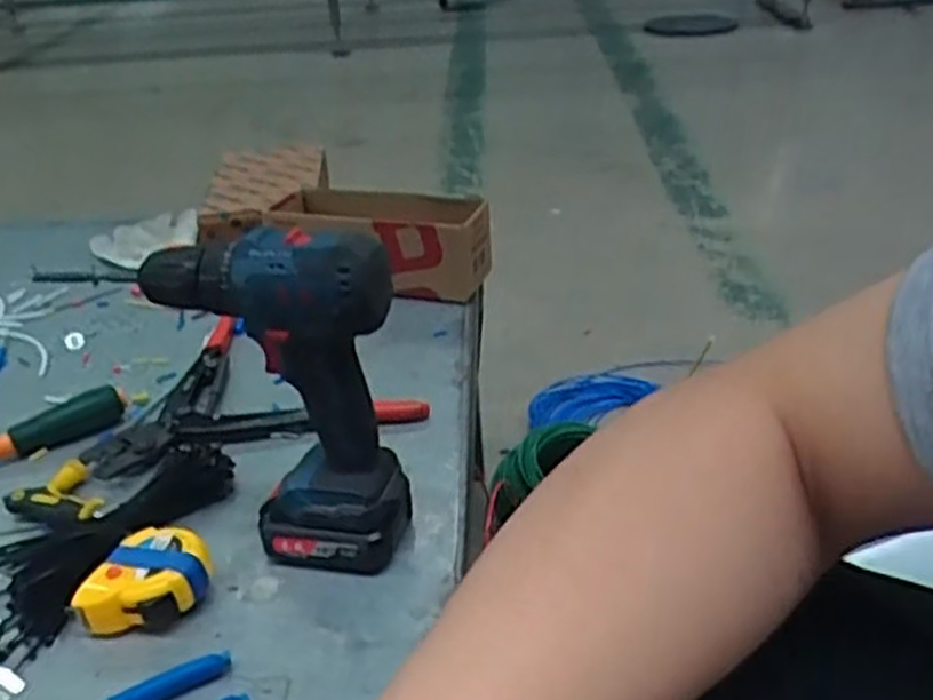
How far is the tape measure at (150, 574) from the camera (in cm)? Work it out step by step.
Opposite edges: (85, 628), (205, 541)
Real size ~ 9.5 cm
Size in pixels = sqrt((205 - 85)**2 + (628 - 541)**2) = 148 px
Focal length ~ 900 px
Distance = focal length * real size / size in pixels = 900 * 9.5 / 148 = 57.8 cm
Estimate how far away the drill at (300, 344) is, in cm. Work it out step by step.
Opposite edges: (271, 224), (271, 559)
Real size ~ 21.7 cm
Size in pixels = 559 - 224 = 335 px
Distance = focal length * real size / size in pixels = 900 * 21.7 / 335 = 58.3 cm
